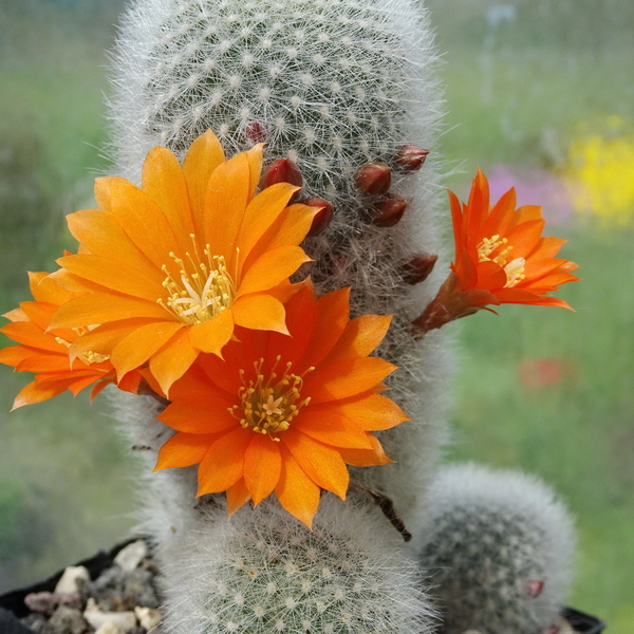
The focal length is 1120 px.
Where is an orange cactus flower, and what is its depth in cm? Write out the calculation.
Position in the image: (181, 259)
Opposite edges: (71, 348), (291, 185)
Size in the image = √((291 − 71)² + (348 − 185)²) = 274 px
True size ≈ 4.0 cm
Depth = focal length × true size / size in the image = 1120 × 4.0 / 274 = 16.4 cm
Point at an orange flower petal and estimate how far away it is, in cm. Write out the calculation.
Position in the image: (106, 310)
Opposite edges: (55, 314), (174, 317)
Size in the image = √((174 − 55)² + (317 − 314)²) = 119 px
True size ≈ 1.7 cm
Depth = focal length × true size / size in the image = 1120 × 1.7 / 119 = 16.0 cm
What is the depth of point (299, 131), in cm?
17.3
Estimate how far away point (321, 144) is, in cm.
17.4
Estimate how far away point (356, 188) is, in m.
0.18
